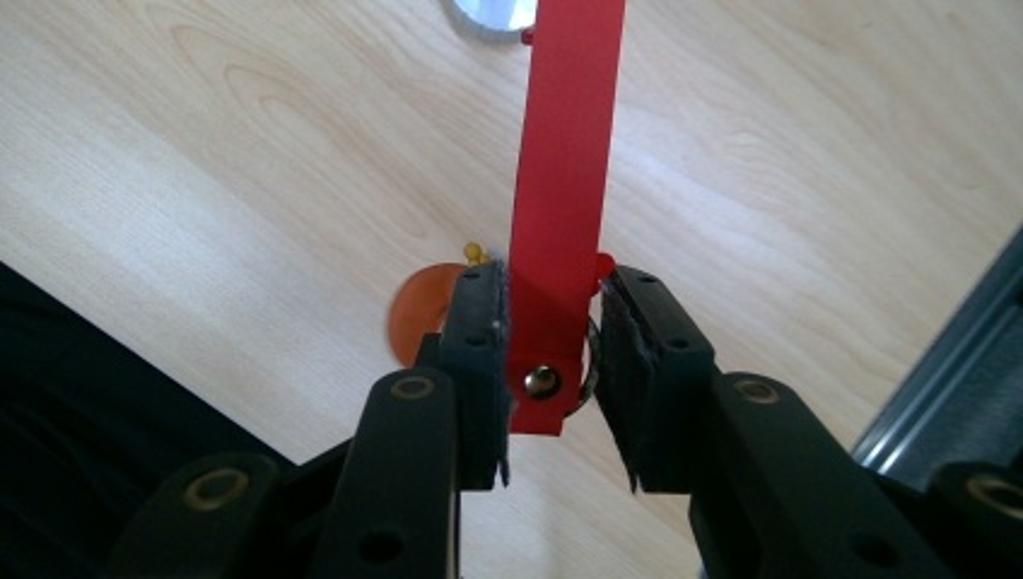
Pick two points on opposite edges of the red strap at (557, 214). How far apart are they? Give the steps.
Actual size ≈ 1.5 cm
Endpoints: (513, 210), (600, 219)
Size in the image = √((600 − 513)² + (219 − 210)²) = 87 px
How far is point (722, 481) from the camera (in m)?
0.068
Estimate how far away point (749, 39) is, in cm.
28.7
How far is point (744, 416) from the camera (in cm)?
6.6
